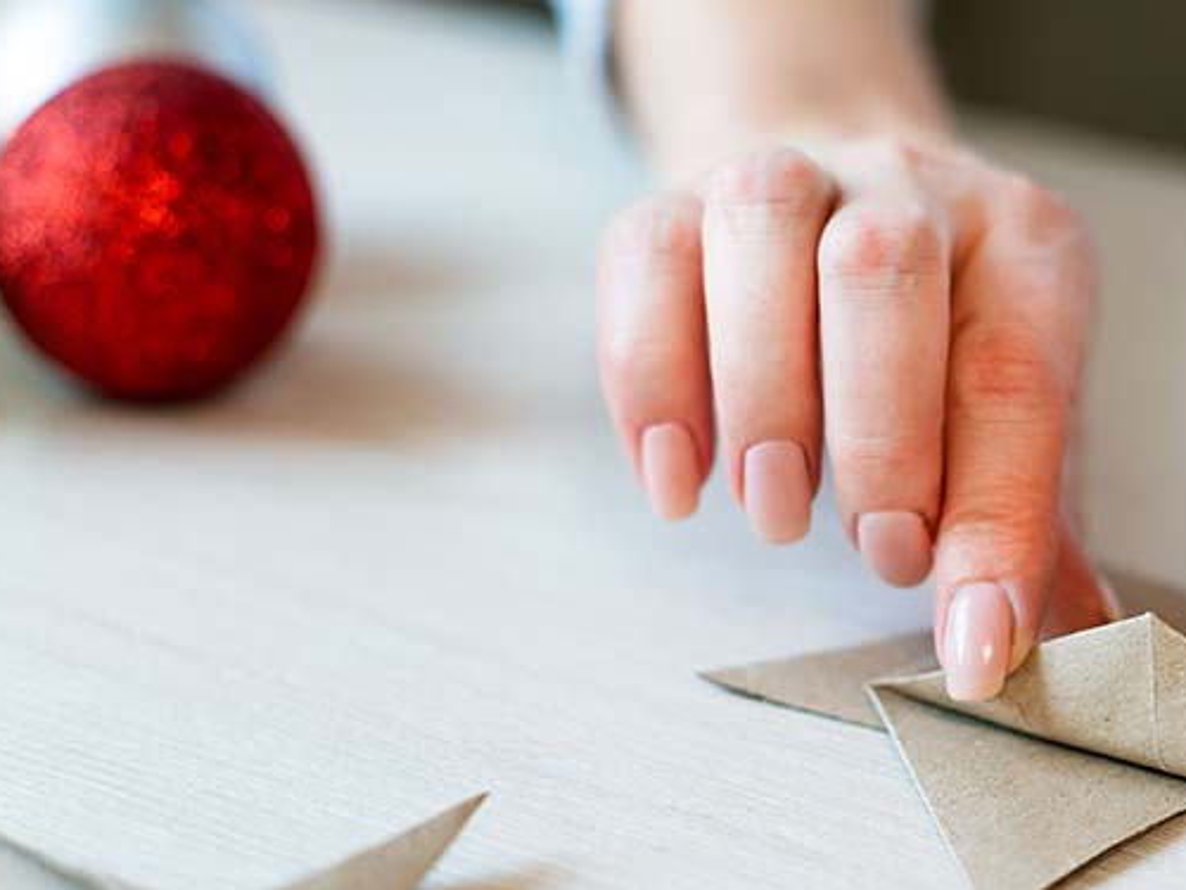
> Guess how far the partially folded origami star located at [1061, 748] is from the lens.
0.475 metres
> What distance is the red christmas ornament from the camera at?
0.542 metres
